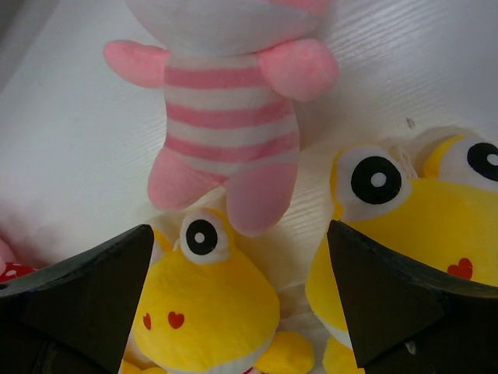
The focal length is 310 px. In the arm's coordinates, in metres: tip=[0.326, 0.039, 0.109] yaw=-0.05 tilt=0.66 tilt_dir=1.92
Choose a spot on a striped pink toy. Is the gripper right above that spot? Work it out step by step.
Striped pink toy: at (232, 70)
Where the gripper would land: (245, 221)
Gap right in the image ~ -0.008 m
Gap up in the image ~ 0.074 m
Image right, in the arm's axes = (cos(yaw), sin(yaw)) = (cos(-0.05), sin(-0.05)) = (0.999, -0.050)
Image up, in the arm's axes = (-sin(yaw), cos(yaw)) = (0.050, 0.999)
Move = gap right * image right + gap up * image up = -0.008 * (0.999, -0.050) + 0.074 * (0.050, 0.999) = (-0.004, 0.074) m
New position = tip + move = (0.326, 0.039) + (-0.004, 0.074) = (0.322, 0.113) m
Length of the move = sqrt((-0.004)**2 + 0.074**2) = 0.074 m
Lined up (within 0.02 m)? 0.074 >= 0.02, so no
